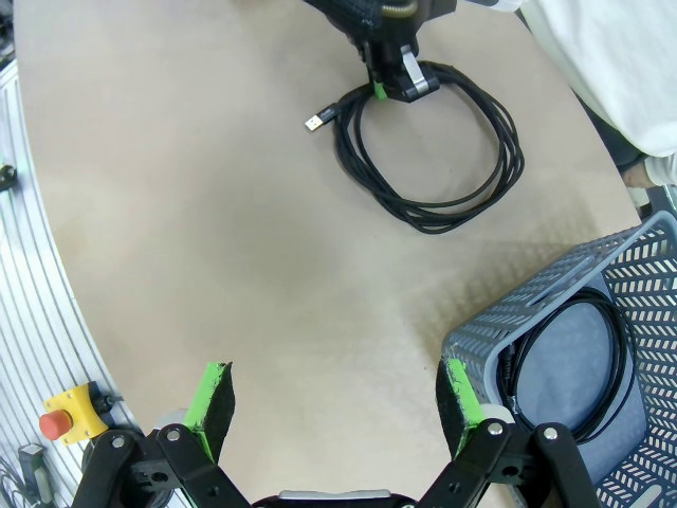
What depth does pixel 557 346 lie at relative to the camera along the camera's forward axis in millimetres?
343

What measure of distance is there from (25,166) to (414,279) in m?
0.632

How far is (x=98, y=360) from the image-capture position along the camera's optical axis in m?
0.465

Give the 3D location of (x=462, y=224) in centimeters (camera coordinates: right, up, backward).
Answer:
(11.7, 3.6, -34.9)

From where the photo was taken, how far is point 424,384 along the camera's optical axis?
1.116 ft

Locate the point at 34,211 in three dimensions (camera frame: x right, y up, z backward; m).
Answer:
(-0.487, 0.082, -0.471)

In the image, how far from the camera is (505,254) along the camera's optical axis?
0.350m

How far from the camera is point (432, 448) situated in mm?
337

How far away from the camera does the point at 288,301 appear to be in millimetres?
339

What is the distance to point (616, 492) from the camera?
297mm

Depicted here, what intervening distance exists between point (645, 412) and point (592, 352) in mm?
141

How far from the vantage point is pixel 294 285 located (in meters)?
0.340

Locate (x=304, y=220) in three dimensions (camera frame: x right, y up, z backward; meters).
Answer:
(-0.032, 0.038, -0.344)

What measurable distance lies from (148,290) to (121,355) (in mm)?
73

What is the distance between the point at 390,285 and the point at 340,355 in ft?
0.256

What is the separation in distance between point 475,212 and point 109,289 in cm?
36.1

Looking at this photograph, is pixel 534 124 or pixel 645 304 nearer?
pixel 645 304

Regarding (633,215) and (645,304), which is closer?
(645,304)

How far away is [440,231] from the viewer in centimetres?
34.3

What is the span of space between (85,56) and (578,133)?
59.3 cm
